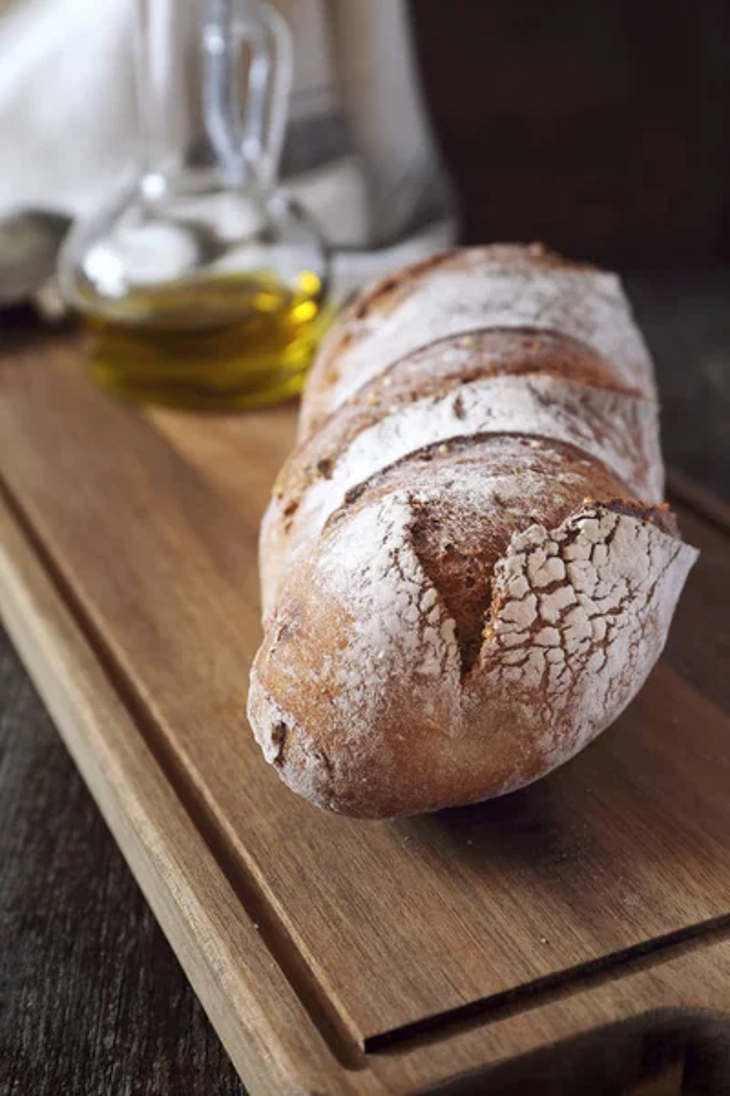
Please determine how far apart the olive oil bottle at (x=210, y=340) and the loaf of bread at (x=462, y=536) are. Give it in millimetres. -> 273 mm
I'd like the distance from the camera to the olive oil bottle at (x=210, y=340). Give it in millimetres. -> 831 mm
Tell me the distance from the viewpoint to the loaf of bread at (x=462, y=536). Give it in millimetres. -> 583 mm
Distance of point (x=17, y=503) from the lens? Give it in millimetres. -> 785 mm
Tell me the distance from the viewpoint to point (x=103, y=590). Give it in millimetres. -> 717 mm
Can you measure point (x=17, y=503) to point (x=103, y=590)? Give it in millimetres. -> 84 mm
